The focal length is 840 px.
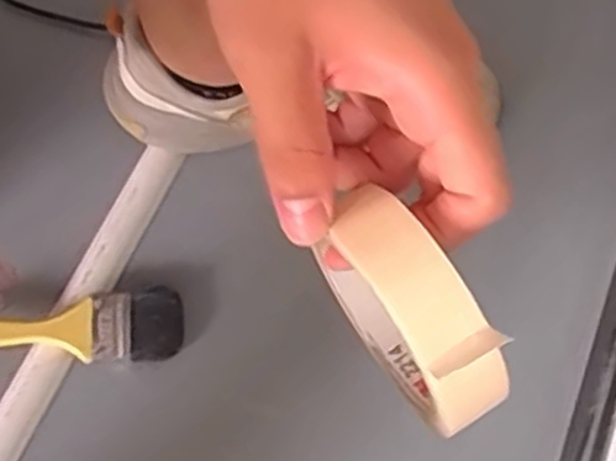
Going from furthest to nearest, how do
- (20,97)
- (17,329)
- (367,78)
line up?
(20,97) > (17,329) > (367,78)

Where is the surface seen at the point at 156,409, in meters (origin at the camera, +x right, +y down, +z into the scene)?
(-0.110, 0.131, 0.620)

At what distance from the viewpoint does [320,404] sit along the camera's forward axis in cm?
63.0

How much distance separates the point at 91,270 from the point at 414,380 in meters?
0.355

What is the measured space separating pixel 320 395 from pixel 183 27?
0.284 meters

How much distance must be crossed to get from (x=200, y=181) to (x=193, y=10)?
0.185 m

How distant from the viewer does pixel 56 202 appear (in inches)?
27.12

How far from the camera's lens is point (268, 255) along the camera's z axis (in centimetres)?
66.0

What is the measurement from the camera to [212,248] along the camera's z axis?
655mm

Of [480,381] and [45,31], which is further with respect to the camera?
[45,31]

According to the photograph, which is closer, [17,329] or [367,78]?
[367,78]

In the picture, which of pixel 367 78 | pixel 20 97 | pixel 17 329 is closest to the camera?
pixel 367 78

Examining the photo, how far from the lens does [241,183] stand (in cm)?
66.7

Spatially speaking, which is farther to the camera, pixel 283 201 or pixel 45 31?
pixel 45 31

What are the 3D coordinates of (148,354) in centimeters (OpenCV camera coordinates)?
(-11.2, 8.8, 60.4)

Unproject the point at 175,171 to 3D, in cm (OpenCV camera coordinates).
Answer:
(-10.1, -4.5, 66.3)

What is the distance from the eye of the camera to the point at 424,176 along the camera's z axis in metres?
0.305

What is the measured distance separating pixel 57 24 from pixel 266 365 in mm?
338

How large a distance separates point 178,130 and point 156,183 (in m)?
0.047

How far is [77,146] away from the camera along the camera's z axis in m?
0.705

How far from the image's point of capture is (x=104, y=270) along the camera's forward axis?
63.3cm

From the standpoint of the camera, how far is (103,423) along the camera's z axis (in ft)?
2.032

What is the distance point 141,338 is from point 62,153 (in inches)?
7.26
